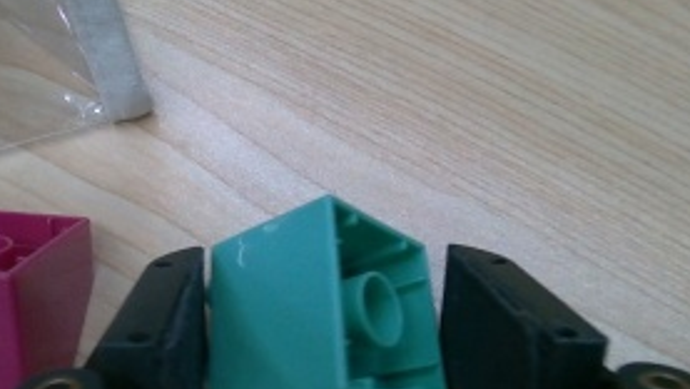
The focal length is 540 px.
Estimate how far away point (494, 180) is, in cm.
12.3
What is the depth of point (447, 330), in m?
0.091
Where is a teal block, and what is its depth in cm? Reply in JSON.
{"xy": [325, 342], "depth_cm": 7.2}
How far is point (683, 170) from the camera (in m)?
0.123
